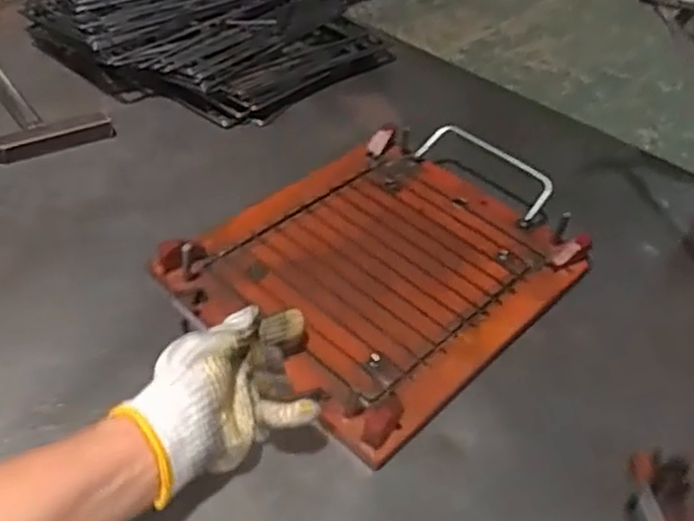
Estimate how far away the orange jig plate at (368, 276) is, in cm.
61.4
